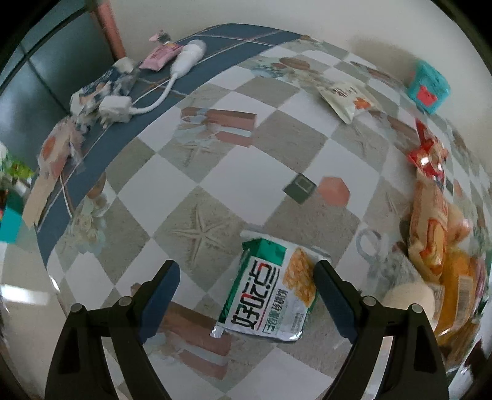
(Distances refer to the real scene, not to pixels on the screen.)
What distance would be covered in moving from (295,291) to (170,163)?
155 millimetres

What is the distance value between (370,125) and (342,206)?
129 millimetres

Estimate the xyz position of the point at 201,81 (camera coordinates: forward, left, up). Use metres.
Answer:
(0.218, 0.062, 0.184)

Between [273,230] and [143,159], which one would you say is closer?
[273,230]

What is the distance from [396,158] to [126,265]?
301mm

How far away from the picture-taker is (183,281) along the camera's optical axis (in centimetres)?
13.2

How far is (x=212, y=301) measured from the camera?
0.413 ft

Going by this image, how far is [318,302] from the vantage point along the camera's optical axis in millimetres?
121

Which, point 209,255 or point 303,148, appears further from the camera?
point 303,148

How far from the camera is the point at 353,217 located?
0.141m

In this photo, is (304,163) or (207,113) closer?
(304,163)

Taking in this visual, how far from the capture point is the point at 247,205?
0.492ft

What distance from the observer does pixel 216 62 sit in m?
0.240

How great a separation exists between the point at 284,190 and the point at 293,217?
2.4 cm

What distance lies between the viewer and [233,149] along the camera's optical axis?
170 mm

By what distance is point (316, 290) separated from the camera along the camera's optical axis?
105 mm

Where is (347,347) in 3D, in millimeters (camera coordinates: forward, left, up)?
(104, -81, -108)
